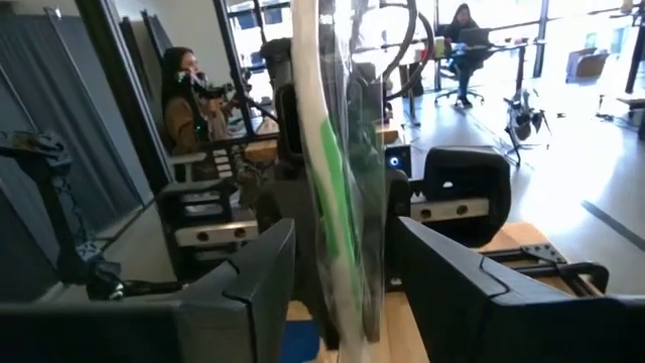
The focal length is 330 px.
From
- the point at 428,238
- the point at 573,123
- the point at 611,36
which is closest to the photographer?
the point at 428,238

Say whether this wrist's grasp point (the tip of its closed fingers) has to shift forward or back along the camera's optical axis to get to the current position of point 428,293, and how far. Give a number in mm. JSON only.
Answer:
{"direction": "back", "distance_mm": 27}

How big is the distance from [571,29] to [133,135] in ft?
17.14

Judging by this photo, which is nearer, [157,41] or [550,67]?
[157,41]

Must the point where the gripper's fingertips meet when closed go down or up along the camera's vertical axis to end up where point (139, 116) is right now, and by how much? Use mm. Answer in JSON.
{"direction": "up", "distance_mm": 119}

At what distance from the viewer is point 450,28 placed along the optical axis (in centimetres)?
394.5

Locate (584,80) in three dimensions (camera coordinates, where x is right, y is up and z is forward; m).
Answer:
(3.416, 1.262, 4.185)

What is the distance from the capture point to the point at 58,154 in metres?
0.58

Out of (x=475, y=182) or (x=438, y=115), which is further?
(x=438, y=115)

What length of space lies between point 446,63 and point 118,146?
3952 mm

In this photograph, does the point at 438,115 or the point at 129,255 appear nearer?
the point at 129,255

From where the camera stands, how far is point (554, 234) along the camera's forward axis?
198.5cm

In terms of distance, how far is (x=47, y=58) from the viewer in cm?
247.2

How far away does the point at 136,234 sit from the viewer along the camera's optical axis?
112.88 inches

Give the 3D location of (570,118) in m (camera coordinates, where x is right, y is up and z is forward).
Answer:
(2.794, 0.661, 3.604)

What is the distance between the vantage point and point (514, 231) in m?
0.76

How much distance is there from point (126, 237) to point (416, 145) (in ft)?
9.56

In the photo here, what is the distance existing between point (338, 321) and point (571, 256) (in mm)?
2224

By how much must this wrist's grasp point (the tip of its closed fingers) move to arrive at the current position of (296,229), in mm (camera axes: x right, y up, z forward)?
(-21, -4, 37)

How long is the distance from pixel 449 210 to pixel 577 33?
530.6cm

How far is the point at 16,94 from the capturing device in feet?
7.40

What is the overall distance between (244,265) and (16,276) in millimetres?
2789

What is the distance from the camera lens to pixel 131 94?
0.52 metres

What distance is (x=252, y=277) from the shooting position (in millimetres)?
65

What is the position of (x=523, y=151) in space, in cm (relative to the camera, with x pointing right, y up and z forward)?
(192.8, 24.8, 307.6)

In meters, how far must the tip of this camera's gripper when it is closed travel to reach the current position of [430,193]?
0.09

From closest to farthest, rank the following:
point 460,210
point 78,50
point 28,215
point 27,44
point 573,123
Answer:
point 460,210, point 28,215, point 27,44, point 78,50, point 573,123
